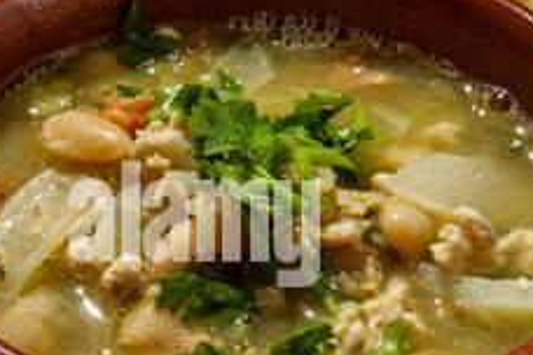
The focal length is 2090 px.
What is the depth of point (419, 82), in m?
0.358
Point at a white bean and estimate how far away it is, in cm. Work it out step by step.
Position in the image: (85, 138)
Opposite edges: (40, 129), (129, 145)
Span in the image = sqrt((129 - 40)**2 + (145 - 129)**2) = 90 px
Actual span ~ 1.5 cm
Depth = focal length * actual span / span in the image = 2090 * 1.5 / 90 = 34.8 cm
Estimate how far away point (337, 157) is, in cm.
33.4
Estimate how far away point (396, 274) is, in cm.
32.3
